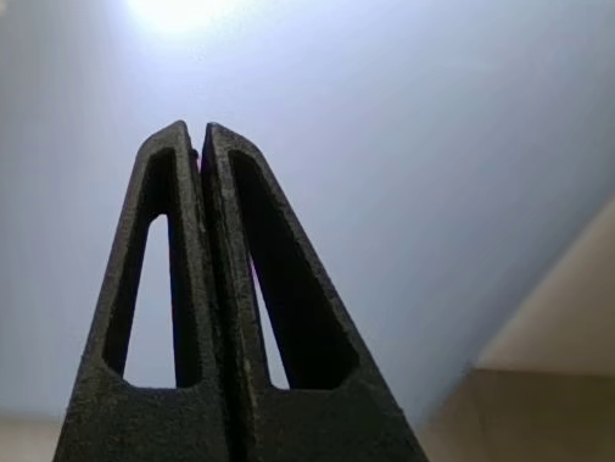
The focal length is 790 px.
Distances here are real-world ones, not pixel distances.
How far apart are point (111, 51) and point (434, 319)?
0.511 metres

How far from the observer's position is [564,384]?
133.6 cm

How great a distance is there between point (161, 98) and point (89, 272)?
238mm

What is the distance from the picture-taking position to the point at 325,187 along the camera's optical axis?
751mm

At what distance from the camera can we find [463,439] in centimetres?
122.1

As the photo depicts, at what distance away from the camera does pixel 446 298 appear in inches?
36.20

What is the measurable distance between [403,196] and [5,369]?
515 mm

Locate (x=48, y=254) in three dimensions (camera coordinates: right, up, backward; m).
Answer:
(-0.259, -0.024, -0.767)

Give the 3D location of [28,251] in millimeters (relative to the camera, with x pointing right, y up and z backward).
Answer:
(-277, -21, -760)

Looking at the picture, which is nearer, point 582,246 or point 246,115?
point 246,115

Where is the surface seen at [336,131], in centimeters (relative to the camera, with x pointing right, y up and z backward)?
(2.2, 8.7, -69.7)

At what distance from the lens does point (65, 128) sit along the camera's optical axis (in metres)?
0.644

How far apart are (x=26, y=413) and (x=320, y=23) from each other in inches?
26.88

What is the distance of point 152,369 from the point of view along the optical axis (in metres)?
0.940

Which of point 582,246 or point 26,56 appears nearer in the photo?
point 26,56

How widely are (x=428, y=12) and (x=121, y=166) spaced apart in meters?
0.281

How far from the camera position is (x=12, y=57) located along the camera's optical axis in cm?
58.2

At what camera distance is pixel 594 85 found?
0.706 meters

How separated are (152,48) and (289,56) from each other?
0.107 m

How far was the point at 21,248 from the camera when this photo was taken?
755 millimetres
